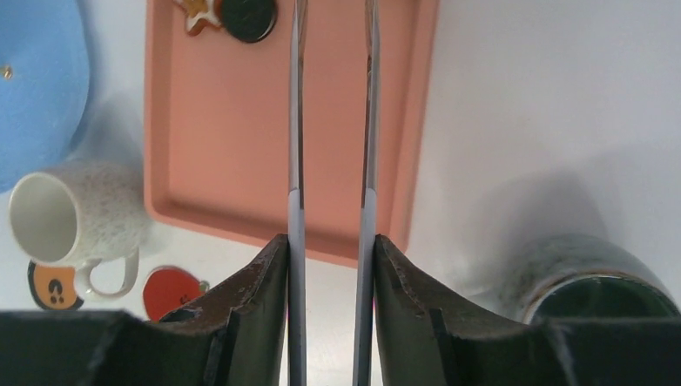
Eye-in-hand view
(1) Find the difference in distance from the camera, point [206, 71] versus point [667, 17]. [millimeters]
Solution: 76
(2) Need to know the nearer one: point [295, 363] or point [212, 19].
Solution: point [295, 363]
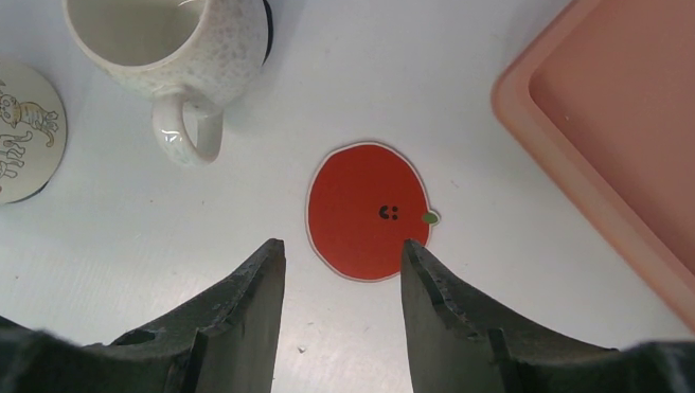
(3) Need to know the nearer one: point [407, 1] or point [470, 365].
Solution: point [470, 365]
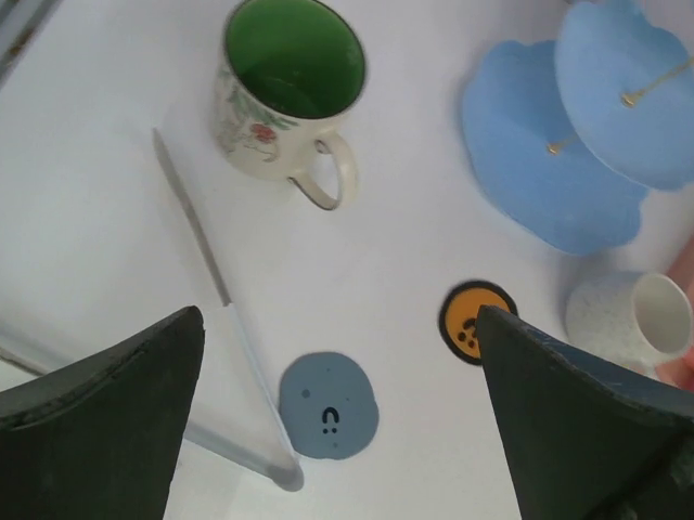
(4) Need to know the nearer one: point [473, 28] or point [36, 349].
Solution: point [36, 349]
